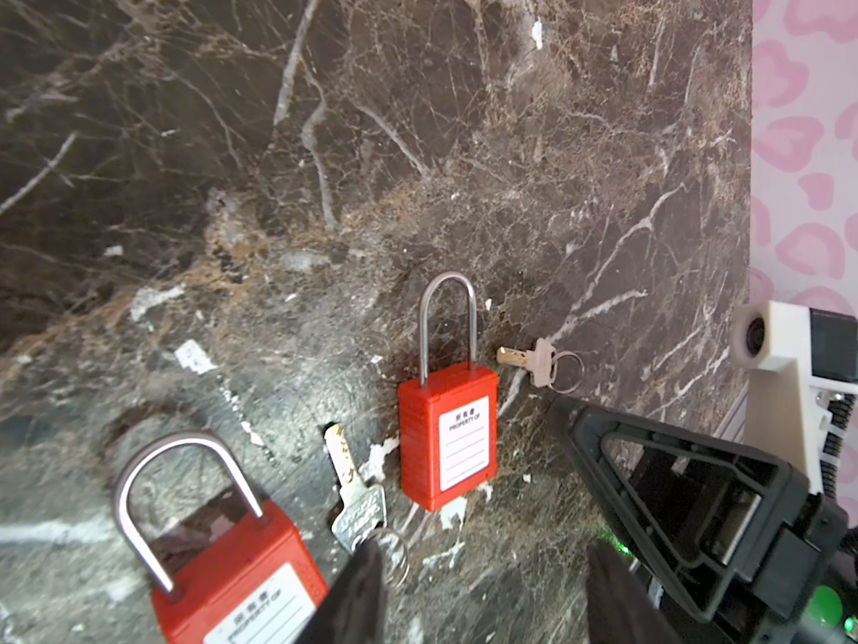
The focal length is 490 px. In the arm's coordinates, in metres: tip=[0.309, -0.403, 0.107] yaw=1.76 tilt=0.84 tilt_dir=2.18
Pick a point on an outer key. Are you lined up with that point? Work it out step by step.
Outer key: at (532, 357)
Where the gripper would land if lowered straight down: (267, 421)
Offset right in the picture: about 0.131 m
Offset up in the picture: about -0.007 m (measured in the arm's xy plane; from this camera angle, the point appears above the landing spot)
Picture right, in the arm's axes = (cos(yaw), sin(yaw)) = (cos(1.76), sin(1.76)) = (-0.188, 0.982)
Picture up, in the arm's axes = (-sin(yaw), cos(yaw)) = (-0.982, -0.188)
Move = offset right * picture right + offset up * picture up = 0.131 * (-0.188, 0.982) + (-0.007) * (-0.982, -0.188) = (-0.018, 0.130) m
New position = tip + move = (0.309, -0.403) + (-0.018, 0.130) = (0.291, -0.273) m
Length of the move = sqrt((-0.018)^2 + 0.130^2) = 0.131 m
Lined up (within 0.02 m)? 0.131 >= 0.02, so no
